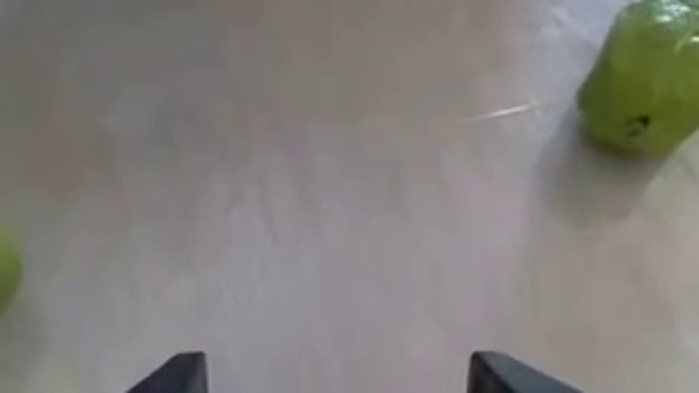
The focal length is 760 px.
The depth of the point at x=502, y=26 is 302 mm.
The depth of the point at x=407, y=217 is 236 mm.
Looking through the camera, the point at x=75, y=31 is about 261 mm away.
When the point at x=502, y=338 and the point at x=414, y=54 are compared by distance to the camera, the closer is the point at x=502, y=338.
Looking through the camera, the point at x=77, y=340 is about 191 mm away.
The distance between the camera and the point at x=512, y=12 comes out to 308 mm.
